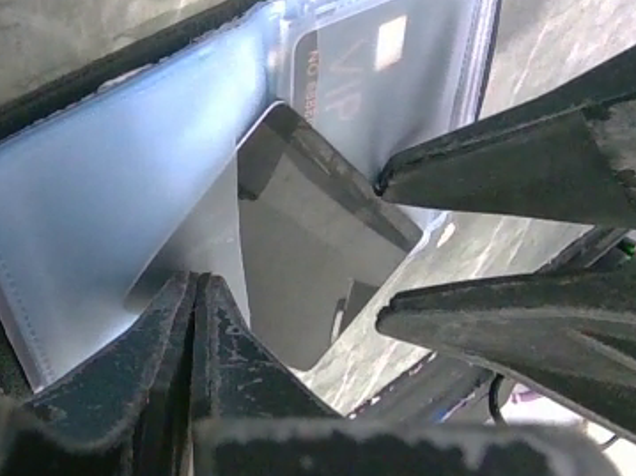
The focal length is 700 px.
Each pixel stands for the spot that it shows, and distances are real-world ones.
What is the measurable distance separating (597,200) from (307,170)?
0.07 m

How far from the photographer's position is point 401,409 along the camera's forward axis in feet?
1.07

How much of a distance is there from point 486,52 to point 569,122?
43 mm

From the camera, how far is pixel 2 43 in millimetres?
97

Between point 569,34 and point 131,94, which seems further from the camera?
point 569,34

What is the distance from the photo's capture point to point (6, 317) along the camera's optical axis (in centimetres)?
11.4

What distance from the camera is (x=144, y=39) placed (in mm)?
116

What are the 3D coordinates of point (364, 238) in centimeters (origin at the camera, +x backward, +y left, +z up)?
(-19.0, -1.2, 0.0)

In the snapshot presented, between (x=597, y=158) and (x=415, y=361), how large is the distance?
6.40 inches

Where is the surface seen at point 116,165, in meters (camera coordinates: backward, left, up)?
(-0.117, 0.035, 0.013)

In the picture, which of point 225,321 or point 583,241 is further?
point 583,241

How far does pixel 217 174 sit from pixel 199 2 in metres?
0.03

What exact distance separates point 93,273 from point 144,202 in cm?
1.6

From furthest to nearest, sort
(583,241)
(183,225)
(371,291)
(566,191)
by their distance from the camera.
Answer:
(583,241), (371,291), (566,191), (183,225)

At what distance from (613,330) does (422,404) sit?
214 mm

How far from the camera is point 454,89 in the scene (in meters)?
0.18

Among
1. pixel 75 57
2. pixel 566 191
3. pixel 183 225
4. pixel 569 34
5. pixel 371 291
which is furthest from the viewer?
pixel 569 34

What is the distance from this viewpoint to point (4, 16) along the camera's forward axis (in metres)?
0.10

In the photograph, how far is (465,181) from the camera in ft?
0.57

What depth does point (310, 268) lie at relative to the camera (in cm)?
18.1

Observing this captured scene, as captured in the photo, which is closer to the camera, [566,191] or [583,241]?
[566,191]

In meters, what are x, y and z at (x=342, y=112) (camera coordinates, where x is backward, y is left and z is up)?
(-0.155, -0.005, 0.028)

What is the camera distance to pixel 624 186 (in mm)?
173
